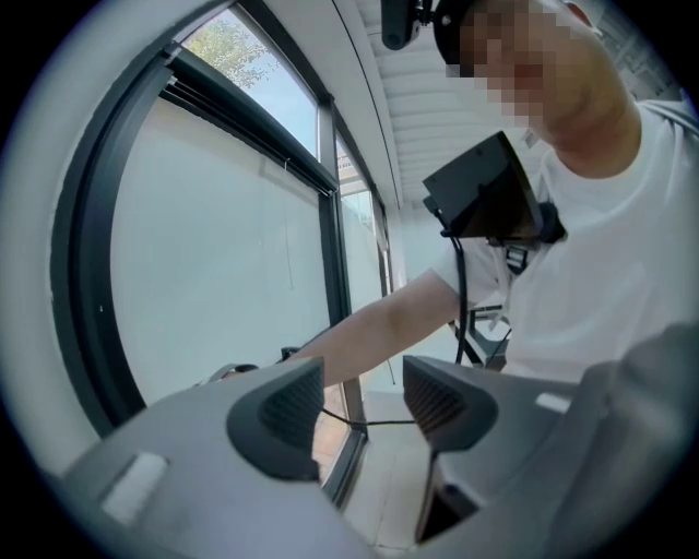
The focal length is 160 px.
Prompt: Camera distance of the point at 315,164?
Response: 58.5 centimetres, roughly.

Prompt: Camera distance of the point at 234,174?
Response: 36.0 centimetres, roughly.

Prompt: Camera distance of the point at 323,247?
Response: 76.0 centimetres, roughly.

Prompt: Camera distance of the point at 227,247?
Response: 35.7 centimetres, roughly.

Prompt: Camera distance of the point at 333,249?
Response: 75.3 centimetres, roughly.

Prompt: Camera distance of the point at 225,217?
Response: 34.8 centimetres, roughly.

